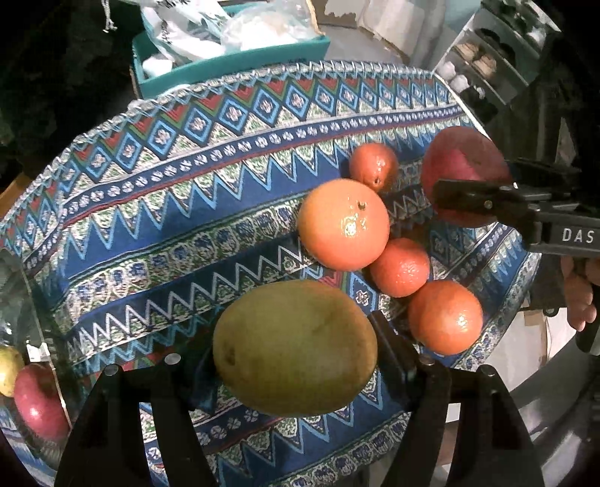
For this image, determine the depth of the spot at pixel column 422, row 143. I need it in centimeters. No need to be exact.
Roughly 25 cm
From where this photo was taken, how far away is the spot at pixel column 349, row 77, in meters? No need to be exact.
Roughly 0.23 m
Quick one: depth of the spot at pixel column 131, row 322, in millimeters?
Roughly 125 mm
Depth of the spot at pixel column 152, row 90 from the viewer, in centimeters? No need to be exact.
Roughly 22 cm
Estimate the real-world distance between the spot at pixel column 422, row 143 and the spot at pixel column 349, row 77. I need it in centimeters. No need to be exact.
Roughly 13 cm
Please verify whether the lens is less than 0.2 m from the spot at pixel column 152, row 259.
Yes
